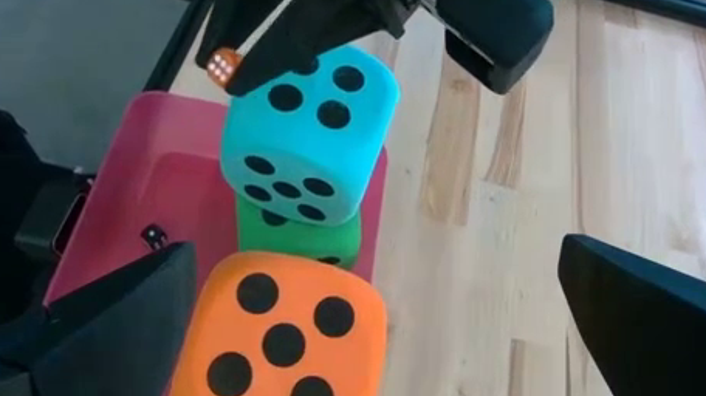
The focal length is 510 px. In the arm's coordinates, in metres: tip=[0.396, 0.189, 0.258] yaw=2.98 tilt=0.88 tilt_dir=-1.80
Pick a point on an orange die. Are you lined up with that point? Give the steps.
Orange die: pixel (277, 348)
Spot straight below the gripper: (349, 359)
Error right in the picture: about -0.028 m
Error up in the picture: about 0.004 m
Picture right, in the arm's axes = (cos(yaw), sin(yaw)) = (cos(2.98), sin(2.98)) = (-0.987, 0.161)
Picture up, in the arm's axes = (-sin(yaw), cos(yaw)) = (-0.161, -0.987)
Move = error right * picture right + error up * picture up = -0.028 * (-0.987, 0.161) + 0.004 * (-0.161, -0.987) = (0.027, -0.008) m
New position = tip + move = (0.396, 0.189) + (0.027, -0.008) = (0.423, 0.181) m
Length of the move = sqrt(0.027^2 + (-0.008)^2) = 0.028 m
Lined up (within 0.02 m)? 0.028 >= 0.02, so no
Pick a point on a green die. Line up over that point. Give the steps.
Green die: pixel (299, 237)
Spot straight below the gripper: (349, 359)
Error right in the picture: about -0.023 m
Error up in the picture: about 0.085 m
Picture right, in the arm's axes = (cos(yaw), sin(yaw)) = (cos(2.98), sin(2.98)) = (-0.987, 0.161)
Picture up, in the arm's axes = (-sin(yaw), cos(yaw)) = (-0.161, -0.987)
Move = error right * picture right + error up * picture up = -0.023 * (-0.987, 0.161) + 0.085 * (-0.161, -0.987) = (0.009, -0.088) m
New position = tip + move = (0.396, 0.189) + (0.009, -0.088) = (0.405, 0.101) m
Length of the move = sqrt(0.009^2 + (-0.088)^2) = 0.088 m
Lined up to begin with (within 0.02 m)? 0.088 >= 0.02, so no
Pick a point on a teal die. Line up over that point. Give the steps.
Teal die: pixel (310, 132)
Spot straight below the gripper: (349, 359)
Error right in the picture: about -0.019 m
Error up in the picture: about 0.105 m
Picture right, in the arm's axes = (cos(yaw), sin(yaw)) = (cos(2.98), sin(2.98)) = (-0.987, 0.161)
Picture up, in the arm's axes = (-sin(yaw), cos(yaw)) = (-0.161, -0.987)
Move = error right * picture right + error up * picture up = -0.019 * (-0.987, 0.161) + 0.105 * (-0.161, -0.987) = (0.002, -0.107) m
New position = tip + move = (0.396, 0.189) + (0.002, -0.107) = (0.398, 0.082) m
Length of the move = sqrt(0.002^2 + (-0.107)^2) = 0.107 m
Lined up to begin with (within 0.02 m)? 0.107 >= 0.02, so no
